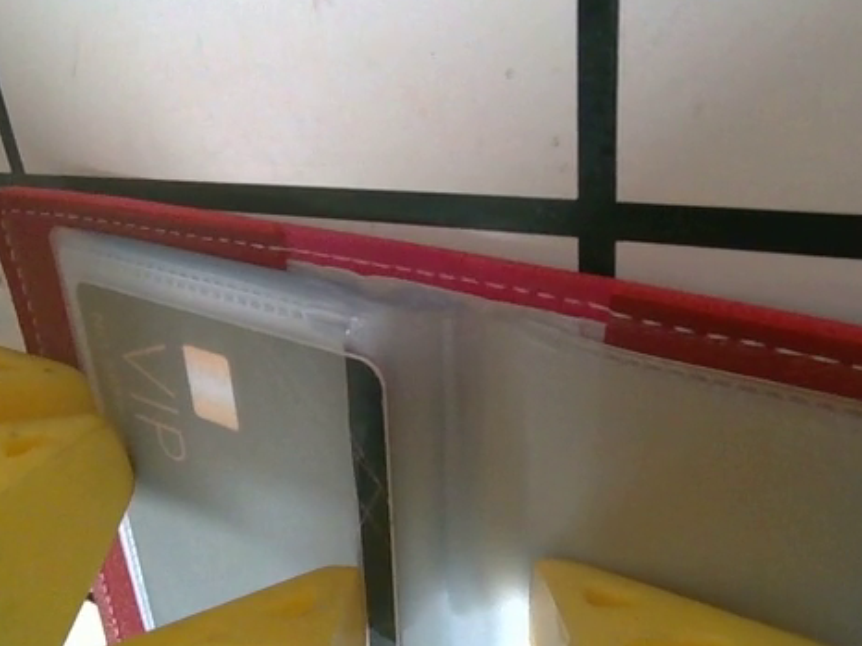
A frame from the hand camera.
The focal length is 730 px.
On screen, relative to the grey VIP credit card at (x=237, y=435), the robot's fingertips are lower.
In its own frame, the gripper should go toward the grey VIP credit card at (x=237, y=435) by 2.8 centimetres to the left and 1.7 centimetres up.
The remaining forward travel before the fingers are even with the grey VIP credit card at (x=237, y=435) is 1.2 centimetres.
